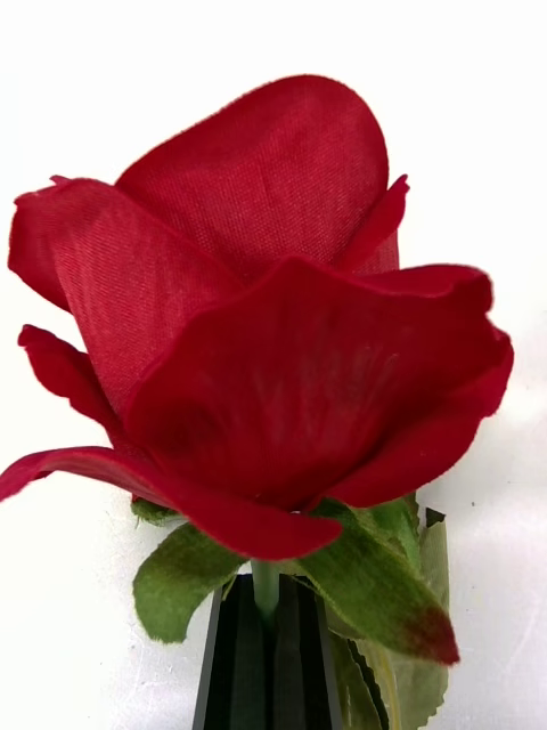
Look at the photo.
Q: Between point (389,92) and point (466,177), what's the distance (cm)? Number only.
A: 4.2
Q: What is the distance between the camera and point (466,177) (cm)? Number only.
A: 16.6
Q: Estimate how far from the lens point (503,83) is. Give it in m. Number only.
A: 0.162
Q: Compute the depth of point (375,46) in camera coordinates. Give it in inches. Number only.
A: 6.4
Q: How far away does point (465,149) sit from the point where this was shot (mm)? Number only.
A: 165
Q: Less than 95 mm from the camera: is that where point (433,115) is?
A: no
